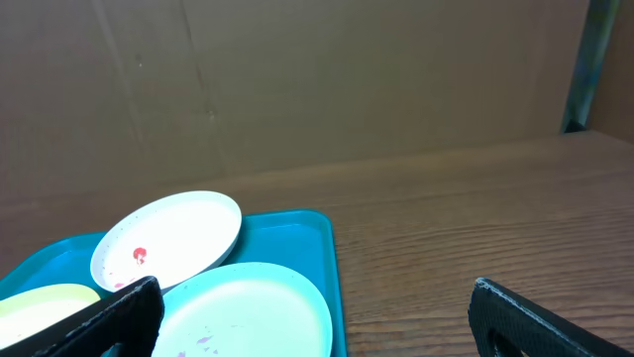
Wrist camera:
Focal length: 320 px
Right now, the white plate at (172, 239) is 40cm from the gripper tips.
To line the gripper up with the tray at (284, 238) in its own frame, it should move 4cm left and 18cm down.
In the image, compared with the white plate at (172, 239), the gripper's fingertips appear lower.
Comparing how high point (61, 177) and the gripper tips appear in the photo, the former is higher.
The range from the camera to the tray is 42cm.
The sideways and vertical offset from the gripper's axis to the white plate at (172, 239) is 20cm left and 19cm down.
